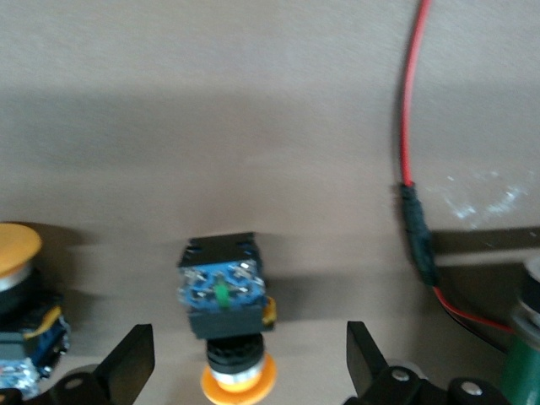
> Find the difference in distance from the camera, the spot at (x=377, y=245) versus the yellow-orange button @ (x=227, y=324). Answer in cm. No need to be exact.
2 centimeters
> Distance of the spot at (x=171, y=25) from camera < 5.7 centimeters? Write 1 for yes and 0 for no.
0
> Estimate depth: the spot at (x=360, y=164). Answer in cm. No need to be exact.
15 centimeters
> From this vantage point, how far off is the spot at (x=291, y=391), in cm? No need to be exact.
20 centimeters
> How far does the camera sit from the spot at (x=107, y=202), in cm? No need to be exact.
15 centimeters
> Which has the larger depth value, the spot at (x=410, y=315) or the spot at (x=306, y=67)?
the spot at (x=410, y=315)
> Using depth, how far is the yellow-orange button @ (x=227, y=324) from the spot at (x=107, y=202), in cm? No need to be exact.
8 centimeters
